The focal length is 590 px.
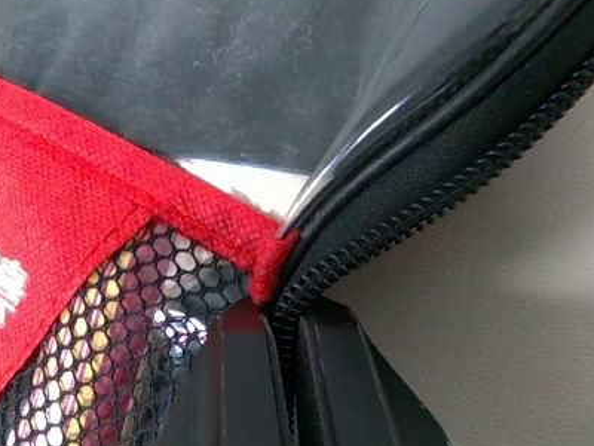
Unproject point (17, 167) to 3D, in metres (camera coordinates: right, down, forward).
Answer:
(-0.061, -0.012, 0.121)

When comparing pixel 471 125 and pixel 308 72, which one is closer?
pixel 471 125

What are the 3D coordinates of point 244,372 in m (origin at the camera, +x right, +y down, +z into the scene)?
(-0.006, 0.018, 0.069)

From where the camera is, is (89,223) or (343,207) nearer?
(343,207)

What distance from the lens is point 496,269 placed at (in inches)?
4.34

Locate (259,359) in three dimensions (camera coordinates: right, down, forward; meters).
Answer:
(-0.005, 0.017, 0.071)

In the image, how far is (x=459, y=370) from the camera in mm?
111

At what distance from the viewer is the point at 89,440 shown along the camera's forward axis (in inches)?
4.09

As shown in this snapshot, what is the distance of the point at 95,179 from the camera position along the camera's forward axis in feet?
0.369

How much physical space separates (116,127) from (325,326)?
6.6 centimetres

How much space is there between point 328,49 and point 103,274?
5.7cm

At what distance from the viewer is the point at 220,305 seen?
96 millimetres

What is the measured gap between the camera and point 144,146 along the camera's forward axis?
0.376ft

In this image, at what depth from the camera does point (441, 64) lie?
0.079 metres

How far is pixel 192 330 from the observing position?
0.322 ft

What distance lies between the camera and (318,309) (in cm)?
8.3

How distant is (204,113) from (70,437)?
6.7cm

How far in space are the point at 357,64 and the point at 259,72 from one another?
0.062ft

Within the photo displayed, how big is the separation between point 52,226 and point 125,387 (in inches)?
1.44

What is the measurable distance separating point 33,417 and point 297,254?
6.7 centimetres
